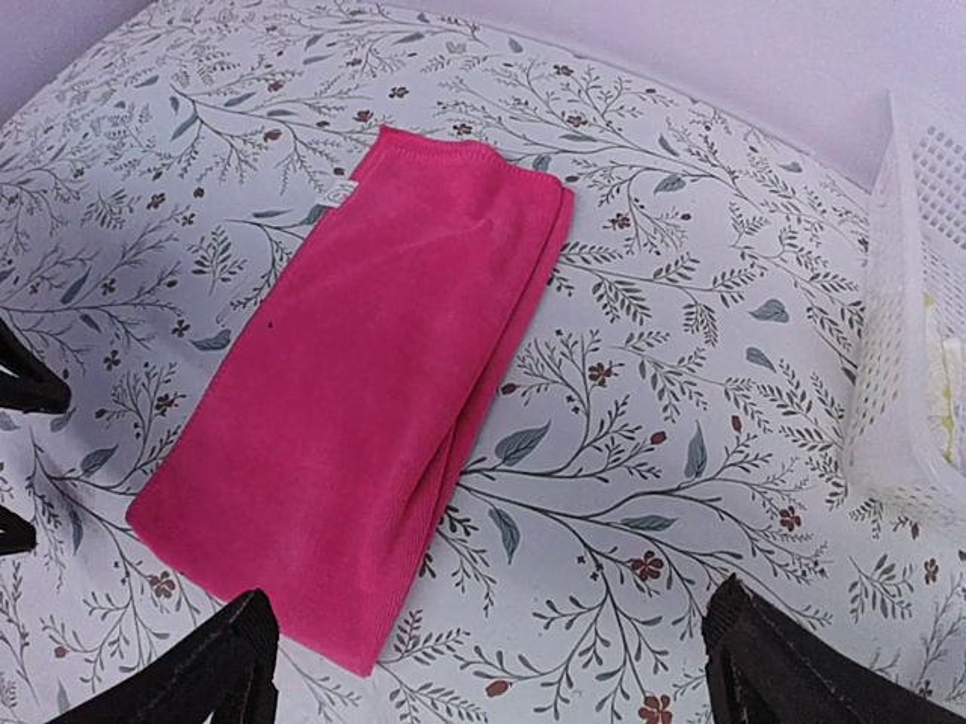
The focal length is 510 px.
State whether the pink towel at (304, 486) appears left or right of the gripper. left
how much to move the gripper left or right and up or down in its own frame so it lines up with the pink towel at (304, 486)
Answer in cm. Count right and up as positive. (-8.9, -6.9)
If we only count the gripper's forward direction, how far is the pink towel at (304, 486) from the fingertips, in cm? 12.3
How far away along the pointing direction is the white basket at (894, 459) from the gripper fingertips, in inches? 3.5
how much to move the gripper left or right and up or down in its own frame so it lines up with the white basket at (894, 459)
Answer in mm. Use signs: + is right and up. (198, -39)
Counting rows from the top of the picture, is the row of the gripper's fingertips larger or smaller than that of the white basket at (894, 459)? larger
